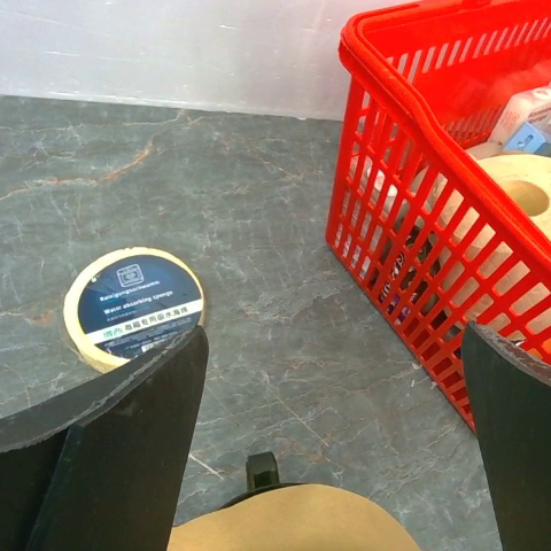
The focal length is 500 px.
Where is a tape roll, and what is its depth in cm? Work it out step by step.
Location: (132, 304)
Edges: (68, 332), (191, 271)
Size in pixels = sqrt((191 - 68)^2 + (332 - 271)^2) = 137 px
Physical size ≈ 10.5 cm
Depth = focal length * physical size / size in pixels = 500 * 10.5 / 137 = 38.3 cm
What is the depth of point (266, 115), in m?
0.604
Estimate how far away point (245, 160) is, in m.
0.559
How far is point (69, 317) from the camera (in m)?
0.381
